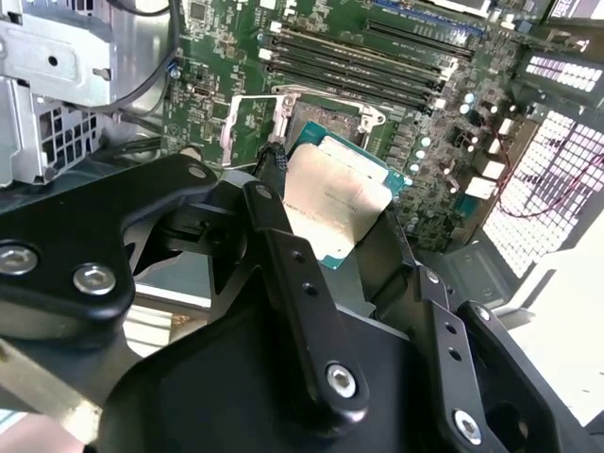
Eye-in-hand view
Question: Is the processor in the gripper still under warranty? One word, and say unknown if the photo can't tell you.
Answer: Unknown

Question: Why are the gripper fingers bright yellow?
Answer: They're not yellow, they're black.

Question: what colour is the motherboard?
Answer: The motherboard is green.

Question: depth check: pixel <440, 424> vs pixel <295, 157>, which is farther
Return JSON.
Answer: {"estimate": "pixel <295, 157>"}

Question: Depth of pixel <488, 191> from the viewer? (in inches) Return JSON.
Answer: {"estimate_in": 13.1}

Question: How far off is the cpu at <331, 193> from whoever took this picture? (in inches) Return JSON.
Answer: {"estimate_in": 5.9}

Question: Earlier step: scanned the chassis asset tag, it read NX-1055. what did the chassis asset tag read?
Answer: The chassis asset tag read NX-1055.

